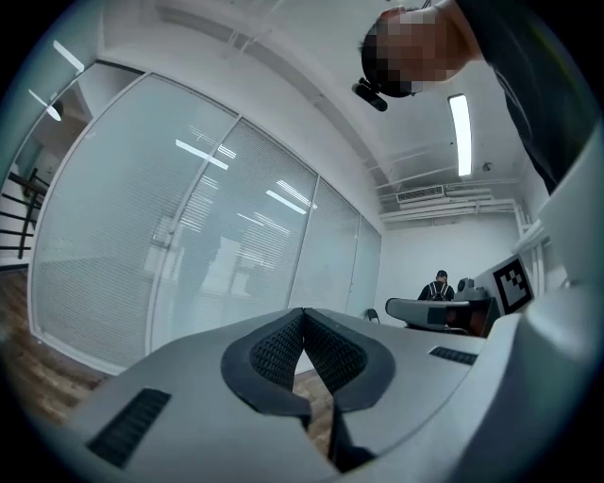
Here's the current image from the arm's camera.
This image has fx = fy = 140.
<question>Depth to the point at 188,186, please. I need it in m. Return JSON.</question>
<answer>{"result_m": 0.8}</answer>
<question>So which is further, the point at 359,270 or the point at 243,222? Return JSON.</question>
<answer>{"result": "point at 359,270"}</answer>
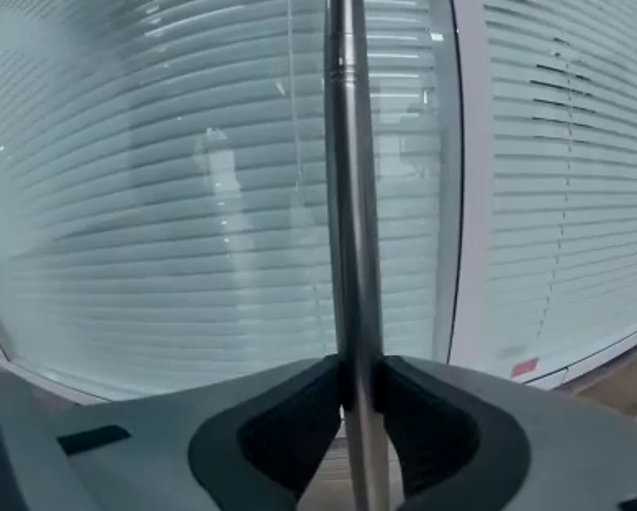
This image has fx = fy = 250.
<question>Depth to the point at 172,177, please. I need it in m. Return JSON.</question>
<answer>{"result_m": 0.2}</answer>
<question>So which is further, the point at 583,235 or the point at 493,126? Return JSON.</question>
<answer>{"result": "point at 583,235"}</answer>
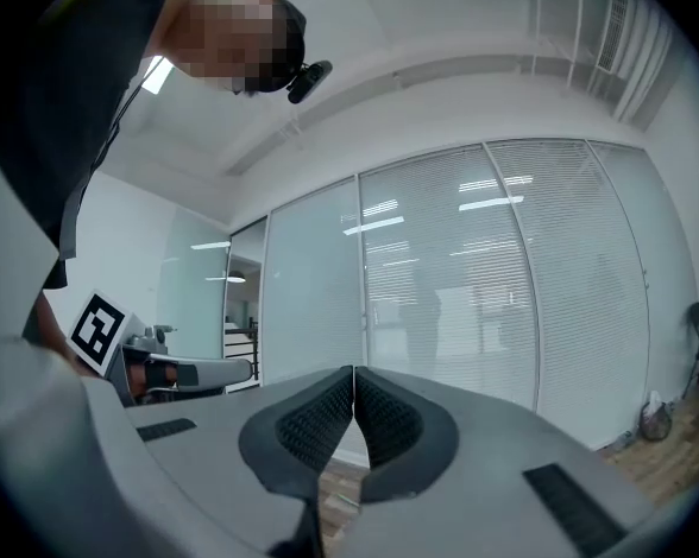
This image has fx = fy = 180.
<question>Depth to the point at 466,334, please. I need it in m. Return JSON.</question>
<answer>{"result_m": 0.9}</answer>
<question>So which is further, the point at 322,195 or the point at 398,334? Return JSON.</question>
<answer>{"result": "point at 322,195"}</answer>
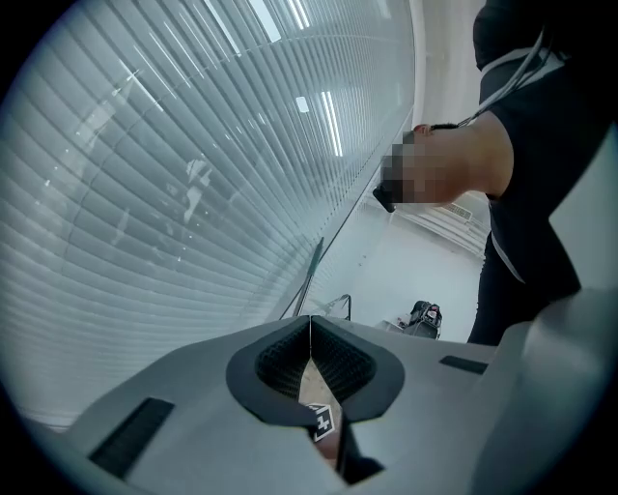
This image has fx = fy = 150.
<question>Depth to the point at 396,323, please. I need it in m. Return JSON.</question>
<answer>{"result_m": 2.1}</answer>
<question>So which is further, the point at 310,145 or the point at 286,133? Return JSON.</question>
<answer>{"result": "point at 310,145"}</answer>
